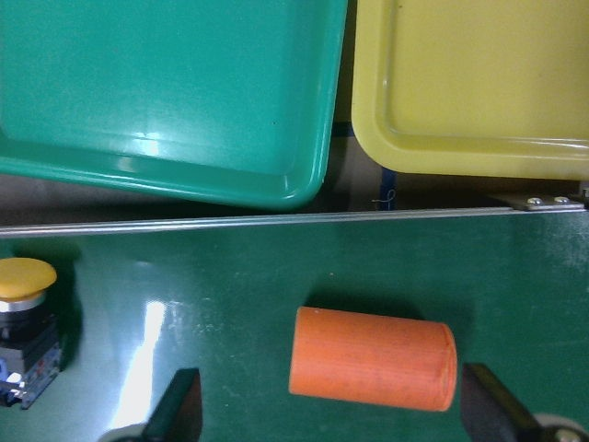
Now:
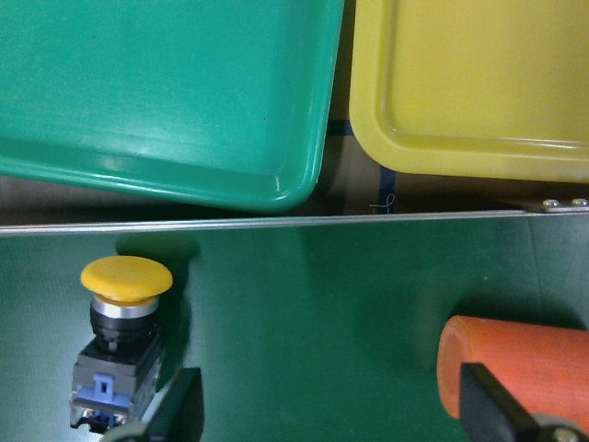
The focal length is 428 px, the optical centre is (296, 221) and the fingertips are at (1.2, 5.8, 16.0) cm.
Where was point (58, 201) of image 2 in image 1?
[88, 200]
